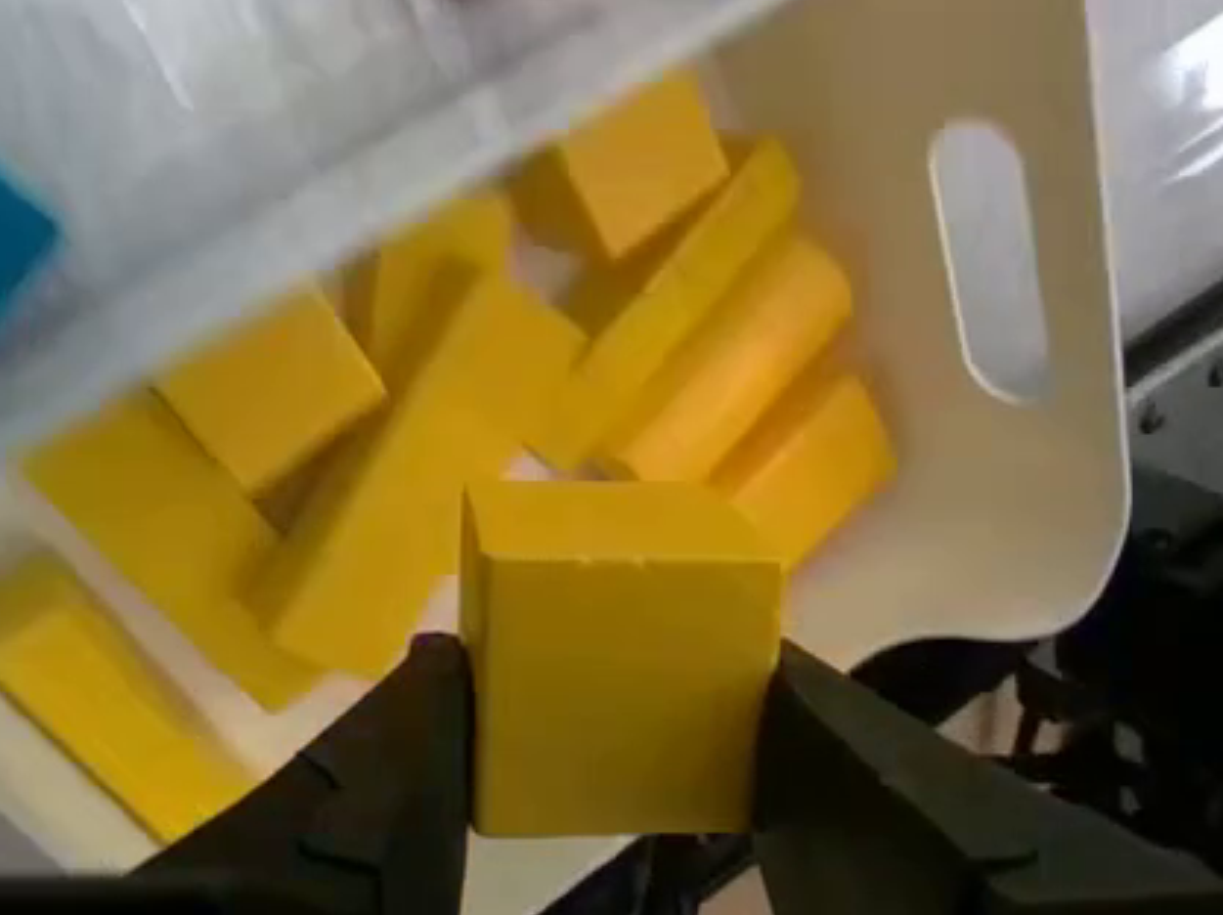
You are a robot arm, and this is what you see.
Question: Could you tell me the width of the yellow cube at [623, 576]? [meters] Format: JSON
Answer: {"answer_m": 0.029}

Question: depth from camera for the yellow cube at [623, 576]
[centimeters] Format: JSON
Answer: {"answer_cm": 9.0}

